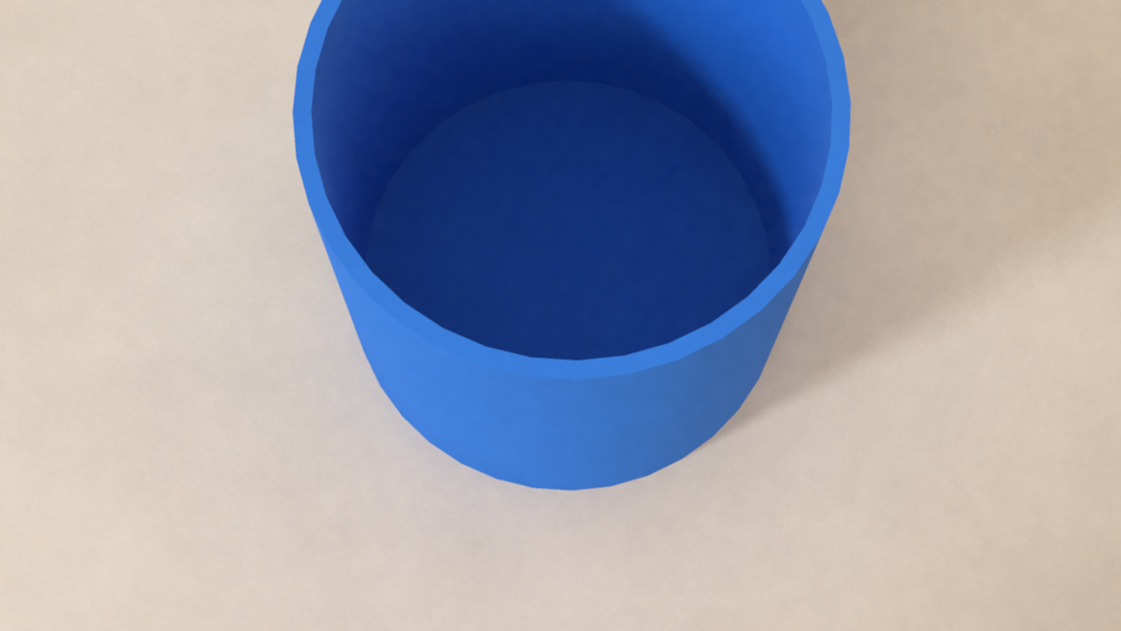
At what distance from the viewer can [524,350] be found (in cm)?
42.2

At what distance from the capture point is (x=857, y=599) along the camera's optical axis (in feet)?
1.355

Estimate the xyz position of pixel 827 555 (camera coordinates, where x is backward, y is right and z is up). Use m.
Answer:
(-0.415, 0.053, -0.048)

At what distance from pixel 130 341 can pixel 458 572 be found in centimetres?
8.3

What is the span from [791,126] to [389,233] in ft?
0.312

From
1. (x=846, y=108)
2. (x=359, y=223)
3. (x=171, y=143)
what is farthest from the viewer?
(x=171, y=143)

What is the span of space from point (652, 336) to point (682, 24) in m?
0.067

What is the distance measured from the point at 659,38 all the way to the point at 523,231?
2.03 inches

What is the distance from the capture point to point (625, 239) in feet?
1.403

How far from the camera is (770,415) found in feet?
1.386

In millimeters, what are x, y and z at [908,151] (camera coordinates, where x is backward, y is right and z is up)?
(-437, 73, 34)

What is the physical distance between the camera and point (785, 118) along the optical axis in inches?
14.85

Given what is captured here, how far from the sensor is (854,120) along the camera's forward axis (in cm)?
43.9

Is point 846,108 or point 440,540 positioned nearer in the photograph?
point 846,108

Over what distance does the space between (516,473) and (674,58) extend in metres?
0.087

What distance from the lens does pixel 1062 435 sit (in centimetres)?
42.2

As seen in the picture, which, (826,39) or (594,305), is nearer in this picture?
(826,39)

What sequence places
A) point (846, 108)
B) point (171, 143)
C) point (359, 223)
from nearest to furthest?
point (846, 108), point (359, 223), point (171, 143)

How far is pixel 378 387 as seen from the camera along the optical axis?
424mm

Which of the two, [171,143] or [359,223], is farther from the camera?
[171,143]

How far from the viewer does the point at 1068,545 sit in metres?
0.416

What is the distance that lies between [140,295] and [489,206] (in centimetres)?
7.4

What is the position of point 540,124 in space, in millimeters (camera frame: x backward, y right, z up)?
(-434, -4, 40)
